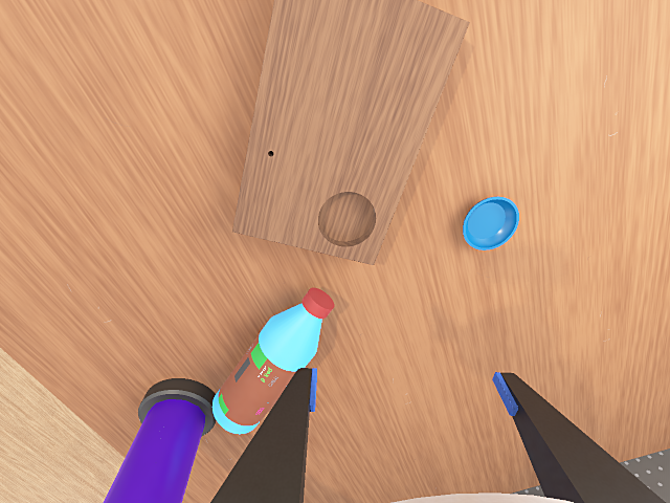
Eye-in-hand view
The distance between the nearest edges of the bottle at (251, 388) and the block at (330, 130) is 43 millimeters.
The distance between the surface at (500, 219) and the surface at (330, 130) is 196 millimeters.
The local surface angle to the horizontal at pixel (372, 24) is 0 degrees.
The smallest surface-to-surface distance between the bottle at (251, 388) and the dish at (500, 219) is 145 millimeters.
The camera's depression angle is 64 degrees.
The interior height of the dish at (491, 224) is 9 millimeters.
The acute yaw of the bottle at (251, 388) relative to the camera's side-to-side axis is 56 degrees.
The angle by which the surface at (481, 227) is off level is 0 degrees.
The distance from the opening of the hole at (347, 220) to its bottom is 12 millimeters.
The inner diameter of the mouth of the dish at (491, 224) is 51 millimeters.
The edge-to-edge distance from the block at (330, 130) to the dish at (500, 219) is 76 millimeters.
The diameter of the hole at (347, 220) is 51 millimeters.
